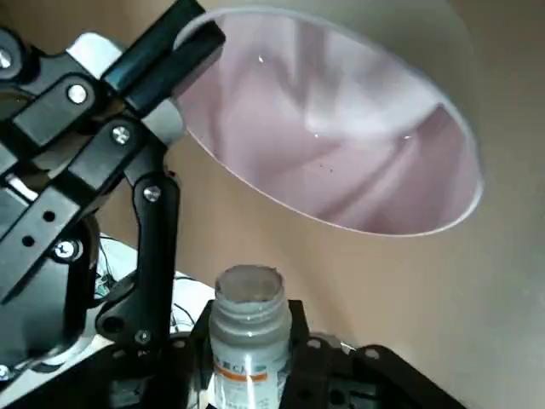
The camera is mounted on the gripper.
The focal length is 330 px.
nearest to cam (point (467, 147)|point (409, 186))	point (467, 147)
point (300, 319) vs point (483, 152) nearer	point (300, 319)
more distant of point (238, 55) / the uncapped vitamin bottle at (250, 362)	point (238, 55)
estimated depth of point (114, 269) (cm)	101.5
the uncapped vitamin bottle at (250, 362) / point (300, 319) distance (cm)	2.5
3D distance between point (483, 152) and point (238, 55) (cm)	24.7
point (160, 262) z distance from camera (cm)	12.1
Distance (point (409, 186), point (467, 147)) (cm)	6.9
